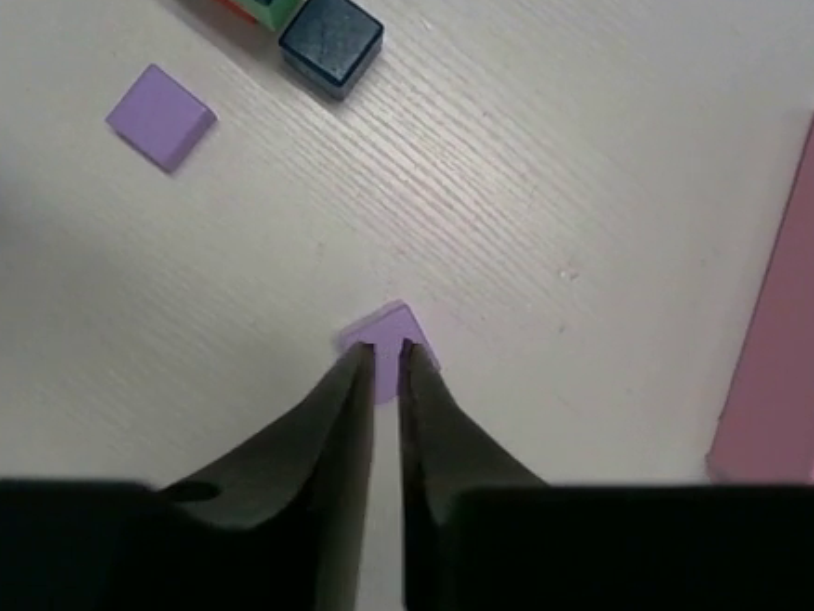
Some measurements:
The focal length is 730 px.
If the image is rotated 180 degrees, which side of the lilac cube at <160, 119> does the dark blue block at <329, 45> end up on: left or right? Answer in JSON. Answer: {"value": "left"}
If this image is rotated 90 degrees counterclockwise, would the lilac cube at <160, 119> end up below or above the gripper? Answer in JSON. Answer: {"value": "below"}
